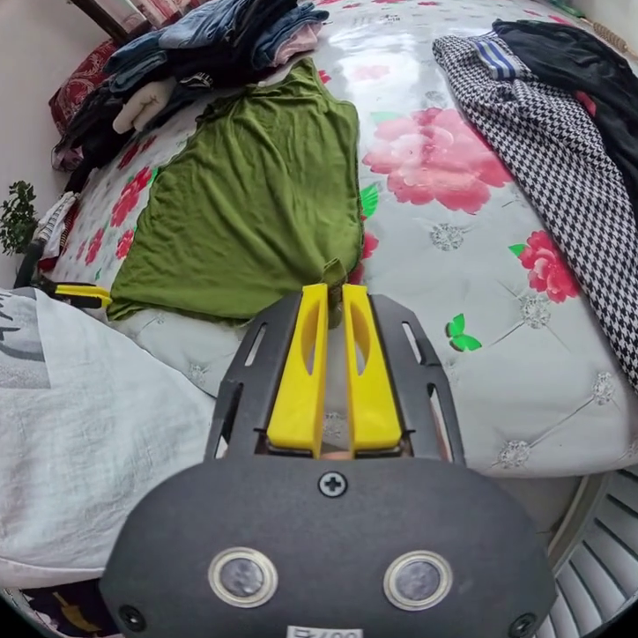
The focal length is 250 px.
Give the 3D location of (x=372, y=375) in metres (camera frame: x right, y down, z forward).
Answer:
(0.017, 0.018, 0.077)

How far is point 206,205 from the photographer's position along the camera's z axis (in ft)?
0.996

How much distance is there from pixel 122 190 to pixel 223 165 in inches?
17.39

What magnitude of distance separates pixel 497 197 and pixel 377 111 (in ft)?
0.660

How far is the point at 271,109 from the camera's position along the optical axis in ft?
1.039

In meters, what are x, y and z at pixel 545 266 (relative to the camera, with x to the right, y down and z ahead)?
(0.199, -0.041, 0.160)

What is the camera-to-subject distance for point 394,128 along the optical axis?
0.240 metres

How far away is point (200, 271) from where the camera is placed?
284 mm

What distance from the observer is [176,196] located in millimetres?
333

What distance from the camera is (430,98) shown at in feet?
0.759

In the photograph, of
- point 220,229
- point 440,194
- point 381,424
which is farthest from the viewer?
point 220,229

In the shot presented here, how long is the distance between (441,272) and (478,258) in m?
0.036

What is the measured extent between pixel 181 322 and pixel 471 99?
1.497 feet

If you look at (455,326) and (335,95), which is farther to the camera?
(335,95)

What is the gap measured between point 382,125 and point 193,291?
317mm

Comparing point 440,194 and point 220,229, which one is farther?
point 220,229

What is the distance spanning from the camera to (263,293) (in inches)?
9.83

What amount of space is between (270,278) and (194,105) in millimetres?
644

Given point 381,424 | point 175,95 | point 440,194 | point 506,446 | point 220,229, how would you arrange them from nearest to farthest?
point 381,424 → point 506,446 → point 440,194 → point 220,229 → point 175,95

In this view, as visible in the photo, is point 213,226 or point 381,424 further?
point 213,226

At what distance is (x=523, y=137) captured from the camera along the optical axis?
0.162 m

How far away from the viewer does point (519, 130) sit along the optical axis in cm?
16.3

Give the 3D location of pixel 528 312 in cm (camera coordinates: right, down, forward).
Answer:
(17.3, -0.1, 16.2)
